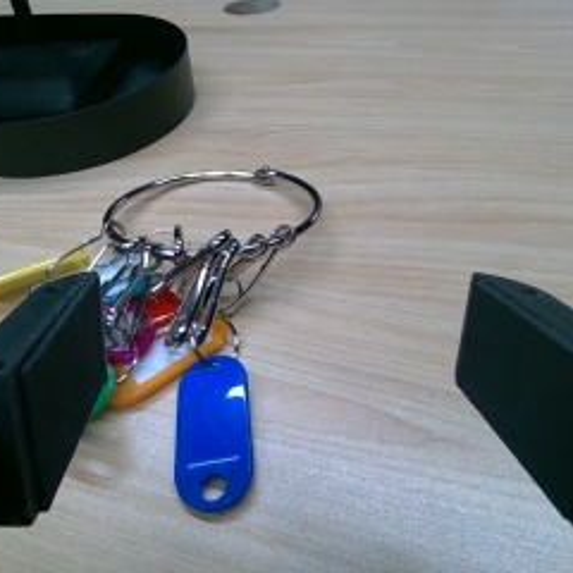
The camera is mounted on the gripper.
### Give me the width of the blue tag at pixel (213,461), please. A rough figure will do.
Maybe 2 cm.

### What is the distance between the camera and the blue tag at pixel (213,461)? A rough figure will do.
About 14 cm from the camera.

